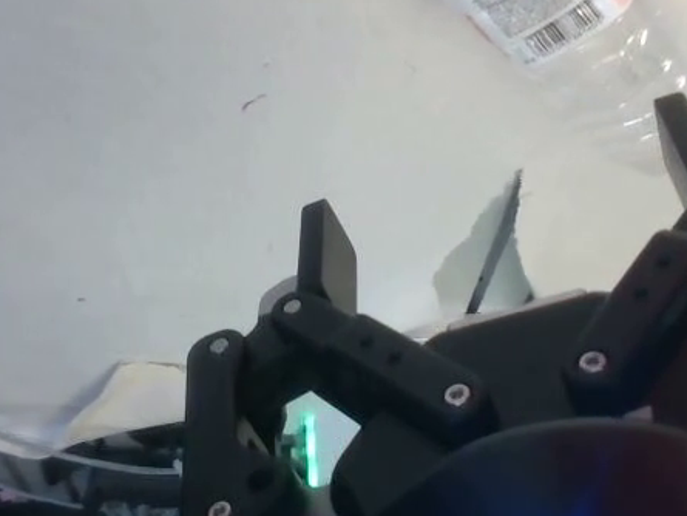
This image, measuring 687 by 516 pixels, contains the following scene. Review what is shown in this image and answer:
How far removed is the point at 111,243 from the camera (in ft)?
1.825

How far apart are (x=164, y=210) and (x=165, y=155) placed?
0.047m

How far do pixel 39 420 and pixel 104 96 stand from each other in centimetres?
37.0

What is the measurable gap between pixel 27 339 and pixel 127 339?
0.065 meters

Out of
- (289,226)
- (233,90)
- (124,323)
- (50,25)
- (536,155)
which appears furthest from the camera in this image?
(124,323)

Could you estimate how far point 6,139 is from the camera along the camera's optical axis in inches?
18.84

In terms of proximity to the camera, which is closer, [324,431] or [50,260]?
[50,260]

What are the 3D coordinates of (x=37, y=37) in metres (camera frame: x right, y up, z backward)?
(-0.133, 0.096, -0.426)

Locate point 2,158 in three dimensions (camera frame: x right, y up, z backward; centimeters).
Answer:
(-17.3, 5.0, -49.0)

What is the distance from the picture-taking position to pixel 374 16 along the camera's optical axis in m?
0.423

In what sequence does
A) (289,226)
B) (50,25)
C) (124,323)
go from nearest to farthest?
(50,25) → (289,226) → (124,323)

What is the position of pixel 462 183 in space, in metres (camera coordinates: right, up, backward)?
(0.066, 0.042, -0.523)

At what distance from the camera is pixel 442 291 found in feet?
1.995

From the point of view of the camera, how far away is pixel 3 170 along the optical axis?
1.635 ft

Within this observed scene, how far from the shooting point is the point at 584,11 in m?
0.344

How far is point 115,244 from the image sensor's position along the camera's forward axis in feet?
1.830

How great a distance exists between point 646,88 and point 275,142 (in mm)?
191

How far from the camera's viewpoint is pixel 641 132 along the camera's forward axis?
1.311ft

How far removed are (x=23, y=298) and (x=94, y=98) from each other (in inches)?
7.63

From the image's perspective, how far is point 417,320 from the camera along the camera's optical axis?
24.35 inches

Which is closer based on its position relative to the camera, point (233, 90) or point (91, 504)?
point (233, 90)

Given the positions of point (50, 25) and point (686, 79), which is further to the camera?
point (50, 25)

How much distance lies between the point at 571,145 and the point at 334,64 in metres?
0.142
